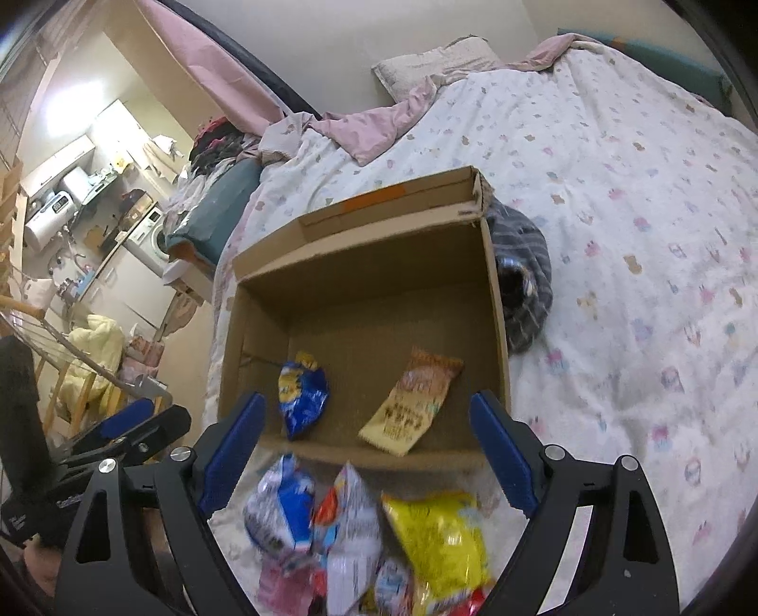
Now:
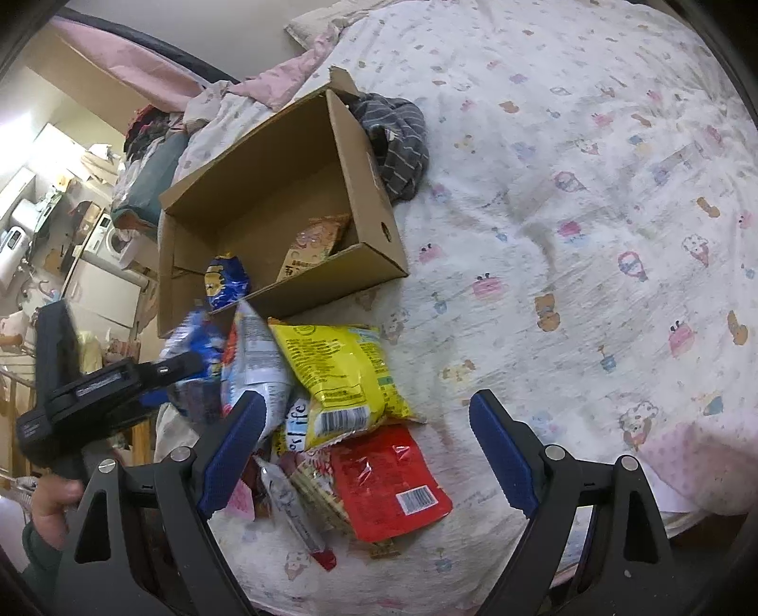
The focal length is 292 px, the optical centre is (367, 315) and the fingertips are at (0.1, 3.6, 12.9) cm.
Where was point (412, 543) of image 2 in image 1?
out of view
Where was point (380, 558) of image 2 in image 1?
out of view
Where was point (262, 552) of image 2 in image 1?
out of view
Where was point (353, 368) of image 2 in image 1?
[463, 556]
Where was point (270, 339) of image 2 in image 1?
[372, 506]
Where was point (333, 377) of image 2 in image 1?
[447, 567]
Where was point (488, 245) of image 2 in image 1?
[589, 431]
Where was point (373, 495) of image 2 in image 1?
out of view
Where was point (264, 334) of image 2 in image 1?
[365, 501]
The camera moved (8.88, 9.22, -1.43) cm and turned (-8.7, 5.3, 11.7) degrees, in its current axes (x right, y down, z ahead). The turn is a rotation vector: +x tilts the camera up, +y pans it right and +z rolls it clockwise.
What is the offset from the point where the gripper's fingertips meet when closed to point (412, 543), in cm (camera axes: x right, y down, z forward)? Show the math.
Same point in image 1: out of view, so can't triangulate
Depth ≈ 13.8 cm
Right of the camera ≈ 2.8 cm
Down from the camera ≈ 14.1 cm
Offset = (right, down, depth) - fingertips = (2.8, 14.1, 13.8) - (0.1, 3.6, 12.9) = (2.7, 10.5, 0.9) cm
If I closed now, would that point be between the fingertips? no
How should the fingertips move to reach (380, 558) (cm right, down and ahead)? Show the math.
Same point in image 1: out of view, so can't triangulate
Depth ≈ 14.2 cm
Right of the camera ≈ 0.9 cm
Down from the camera ≈ 15.9 cm
Offset = (right, down, depth) - fingertips = (0.9, 15.9, 14.2) - (0.1, 3.6, 12.9) = (0.8, 12.3, 1.3) cm
If I closed now, would that point be between the fingertips? no
